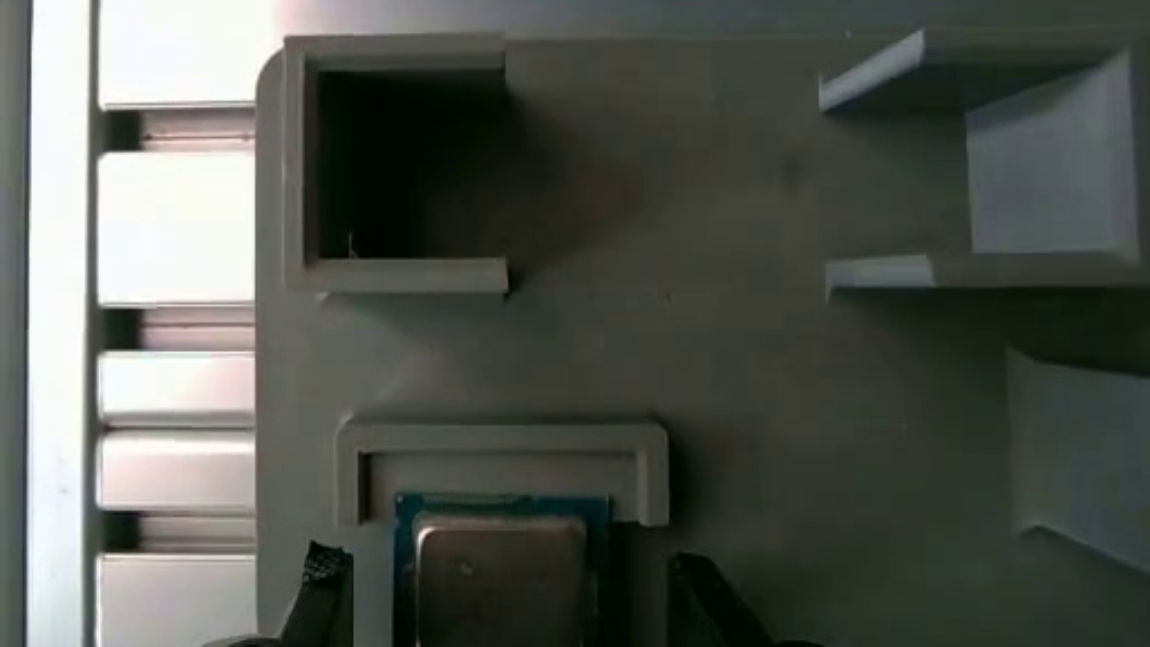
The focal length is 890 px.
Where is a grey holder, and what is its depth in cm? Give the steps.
Location: (1054, 108)
Edge pixels: (985, 37), (991, 288)
Size in pixels = sqrt((991 - 985)**2 + (288 - 37)**2) = 251 px
Actual size ~ 3.7 cm
Distance = focal length * actual size / size in pixels = 890 * 3.7 / 251 = 13.1 cm
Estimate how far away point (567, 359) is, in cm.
16.6
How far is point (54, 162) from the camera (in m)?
0.178
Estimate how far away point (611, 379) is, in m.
0.166
